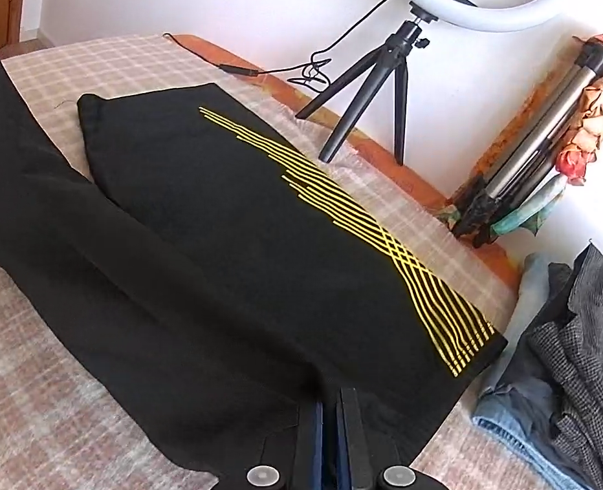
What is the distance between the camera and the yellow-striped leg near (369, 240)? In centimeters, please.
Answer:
38.4 centimeters
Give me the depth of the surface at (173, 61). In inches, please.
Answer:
22.5 inches
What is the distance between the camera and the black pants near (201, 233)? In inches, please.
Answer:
12.2 inches
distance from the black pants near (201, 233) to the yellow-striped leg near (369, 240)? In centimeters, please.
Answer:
16.2 centimeters
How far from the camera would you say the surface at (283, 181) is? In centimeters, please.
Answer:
40.6 centimeters
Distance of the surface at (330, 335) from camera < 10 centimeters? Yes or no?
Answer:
No
